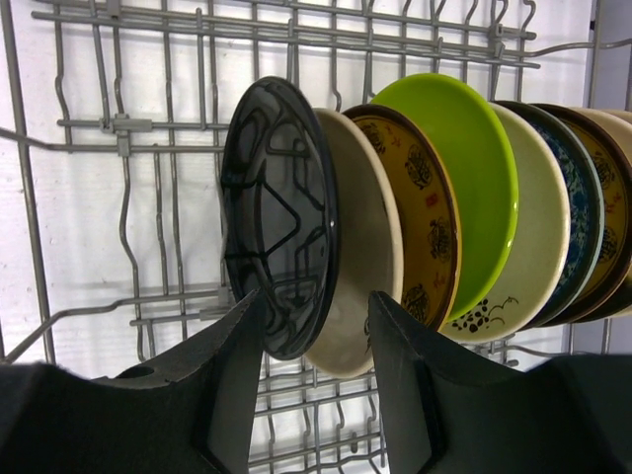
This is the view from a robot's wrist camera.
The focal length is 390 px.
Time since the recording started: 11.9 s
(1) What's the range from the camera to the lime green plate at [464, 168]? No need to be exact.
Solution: Around 20 cm.
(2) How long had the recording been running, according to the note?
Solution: It had been running for 11.9 s.
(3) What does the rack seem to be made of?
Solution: It seems to be made of grey metal wire, possibly with a coating.
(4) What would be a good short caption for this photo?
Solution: Gripper reaching for dishes in a rack
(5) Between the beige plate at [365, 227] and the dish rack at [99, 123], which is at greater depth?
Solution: The dish rack.
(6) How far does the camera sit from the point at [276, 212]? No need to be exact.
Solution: Around 21 cm.
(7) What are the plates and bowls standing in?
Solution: A grey wire dish rack
